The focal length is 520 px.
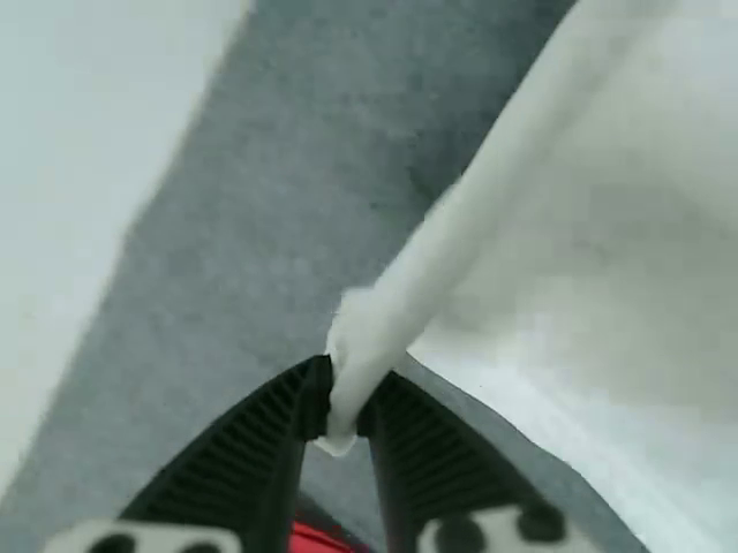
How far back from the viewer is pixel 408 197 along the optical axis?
0.731ft

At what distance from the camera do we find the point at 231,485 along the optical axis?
87 millimetres

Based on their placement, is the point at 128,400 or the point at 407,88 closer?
the point at 407,88

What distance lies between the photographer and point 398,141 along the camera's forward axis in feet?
0.739

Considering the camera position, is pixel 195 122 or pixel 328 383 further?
pixel 195 122

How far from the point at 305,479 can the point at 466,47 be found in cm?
20.6

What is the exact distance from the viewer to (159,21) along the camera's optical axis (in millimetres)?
251

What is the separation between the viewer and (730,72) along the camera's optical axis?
15.3 centimetres

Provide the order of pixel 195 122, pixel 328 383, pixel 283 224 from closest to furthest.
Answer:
pixel 328 383, pixel 283 224, pixel 195 122

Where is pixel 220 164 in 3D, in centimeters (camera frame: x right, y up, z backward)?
(-7.8, 6.1, -27.9)

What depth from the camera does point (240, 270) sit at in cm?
27.2

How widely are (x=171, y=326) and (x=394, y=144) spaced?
16.8 centimetres

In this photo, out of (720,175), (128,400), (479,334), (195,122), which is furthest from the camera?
(128,400)

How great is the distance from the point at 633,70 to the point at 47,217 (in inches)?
11.01

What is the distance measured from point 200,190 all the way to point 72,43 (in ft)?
0.291

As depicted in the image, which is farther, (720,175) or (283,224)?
(283,224)

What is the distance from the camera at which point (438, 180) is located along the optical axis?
21.6 cm

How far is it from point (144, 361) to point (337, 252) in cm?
15.1

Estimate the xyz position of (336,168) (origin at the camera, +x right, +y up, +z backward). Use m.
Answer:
(-0.014, 0.051, -0.242)

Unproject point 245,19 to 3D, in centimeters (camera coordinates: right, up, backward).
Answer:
(-6.3, 13.4, -27.1)

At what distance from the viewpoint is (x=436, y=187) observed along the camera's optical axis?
0.216 m

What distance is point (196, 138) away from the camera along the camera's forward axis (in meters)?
0.289

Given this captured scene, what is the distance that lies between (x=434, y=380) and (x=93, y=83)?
0.209 metres
